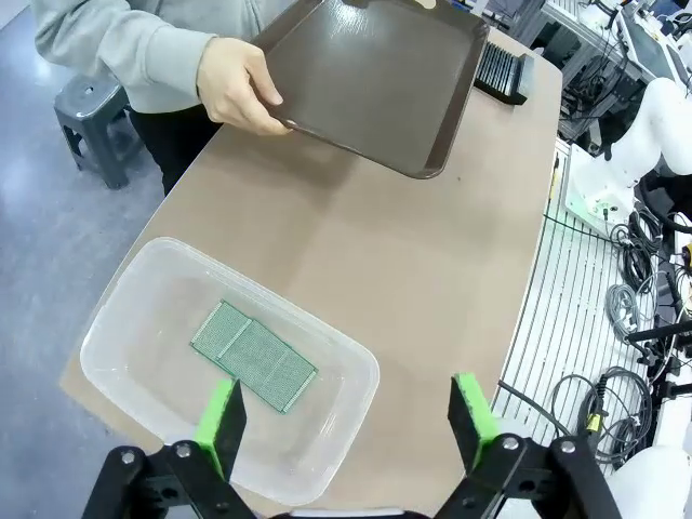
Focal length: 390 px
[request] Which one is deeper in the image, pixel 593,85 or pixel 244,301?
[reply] pixel 593,85
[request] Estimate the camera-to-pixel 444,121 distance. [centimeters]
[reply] 46.1
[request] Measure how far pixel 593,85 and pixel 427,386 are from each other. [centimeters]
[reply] 249.6
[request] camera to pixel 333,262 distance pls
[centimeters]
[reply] 57.7
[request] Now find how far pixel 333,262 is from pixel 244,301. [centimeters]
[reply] 14.2
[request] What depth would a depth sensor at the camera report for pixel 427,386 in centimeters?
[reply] 54.2
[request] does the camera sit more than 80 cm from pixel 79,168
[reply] Yes.
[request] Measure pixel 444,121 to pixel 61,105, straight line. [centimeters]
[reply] 138.1
